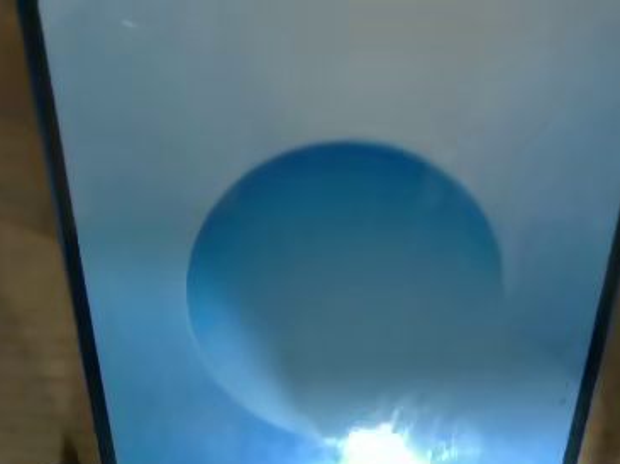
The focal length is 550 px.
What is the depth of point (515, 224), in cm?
7.9
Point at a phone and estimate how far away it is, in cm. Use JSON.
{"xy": [346, 166], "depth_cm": 7.3}
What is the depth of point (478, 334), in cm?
8.4
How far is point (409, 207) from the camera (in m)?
0.08
